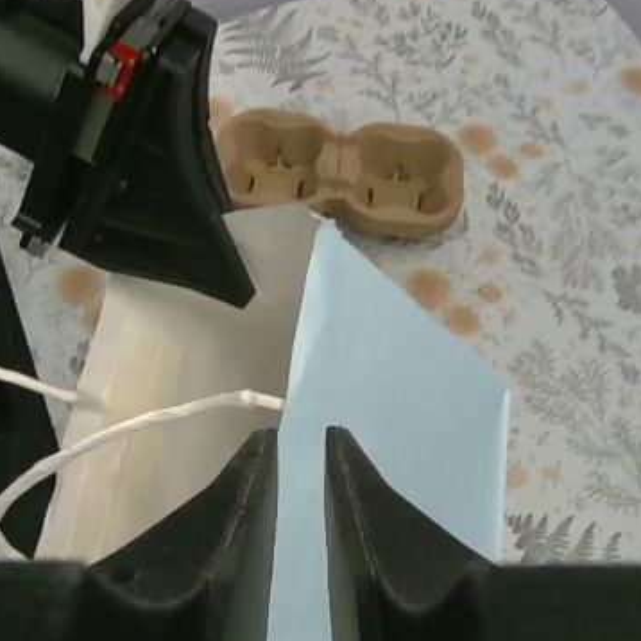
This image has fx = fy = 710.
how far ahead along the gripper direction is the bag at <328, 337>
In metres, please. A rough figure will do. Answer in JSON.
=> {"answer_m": 0.09}
